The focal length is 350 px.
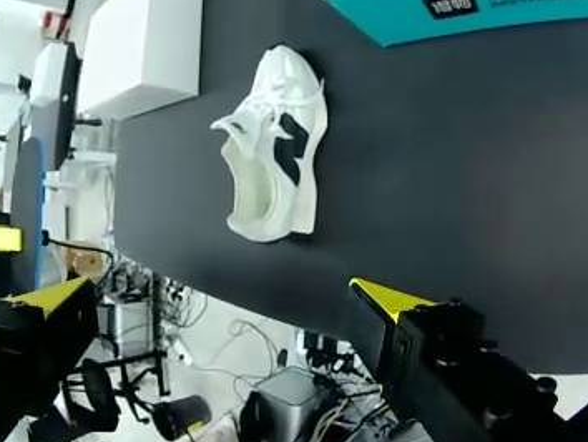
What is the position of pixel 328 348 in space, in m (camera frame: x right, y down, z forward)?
(0.138, 0.465, 1.228)

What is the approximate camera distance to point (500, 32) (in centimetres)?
33.0

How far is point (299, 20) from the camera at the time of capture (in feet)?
1.674

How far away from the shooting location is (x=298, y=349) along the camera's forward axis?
1.314 metres

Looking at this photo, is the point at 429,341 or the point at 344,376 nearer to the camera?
the point at 429,341

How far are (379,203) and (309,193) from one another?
0.342 ft

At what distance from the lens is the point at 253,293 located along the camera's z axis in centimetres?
60.3

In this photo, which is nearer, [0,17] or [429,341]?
[429,341]

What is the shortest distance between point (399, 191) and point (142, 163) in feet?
2.159

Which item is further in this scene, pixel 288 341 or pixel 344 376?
pixel 288 341

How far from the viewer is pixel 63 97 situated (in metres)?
1.401

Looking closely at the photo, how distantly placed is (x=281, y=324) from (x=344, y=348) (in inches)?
16.46

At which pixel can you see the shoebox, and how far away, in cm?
(487,2), 27.8 cm

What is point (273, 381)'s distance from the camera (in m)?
1.243

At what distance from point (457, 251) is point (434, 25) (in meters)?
0.267

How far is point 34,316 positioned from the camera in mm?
68

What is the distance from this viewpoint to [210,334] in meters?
1.859

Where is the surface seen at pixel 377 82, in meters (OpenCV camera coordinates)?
(0.120, -0.181, 0.442)
